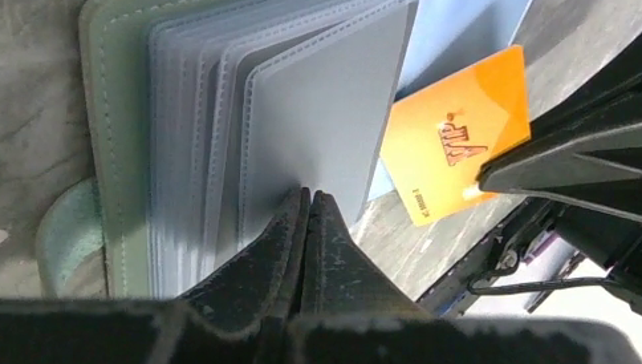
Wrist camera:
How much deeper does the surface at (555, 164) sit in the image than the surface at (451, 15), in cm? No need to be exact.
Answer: 5
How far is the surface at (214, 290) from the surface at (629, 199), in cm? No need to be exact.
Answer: 20
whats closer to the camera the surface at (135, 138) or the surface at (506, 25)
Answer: surface at (135, 138)
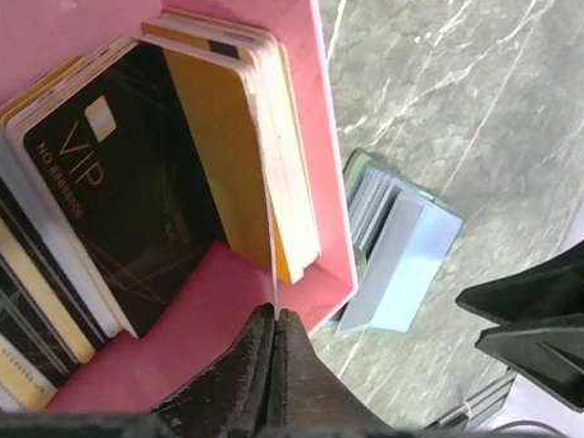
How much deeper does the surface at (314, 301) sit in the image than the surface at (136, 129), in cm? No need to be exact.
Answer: 3
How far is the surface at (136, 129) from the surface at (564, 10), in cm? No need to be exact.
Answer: 39
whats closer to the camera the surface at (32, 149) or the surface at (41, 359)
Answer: surface at (32, 149)
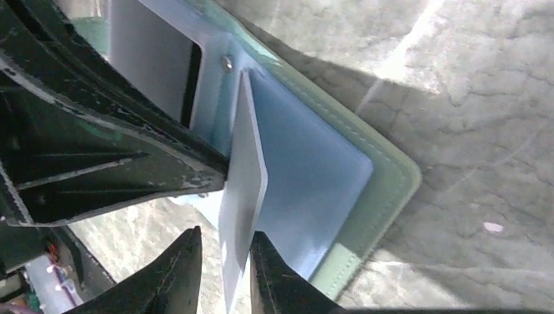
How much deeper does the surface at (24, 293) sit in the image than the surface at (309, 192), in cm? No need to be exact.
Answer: 80
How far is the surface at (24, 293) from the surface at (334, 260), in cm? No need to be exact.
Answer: 105
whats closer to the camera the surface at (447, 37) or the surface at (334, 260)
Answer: surface at (447, 37)
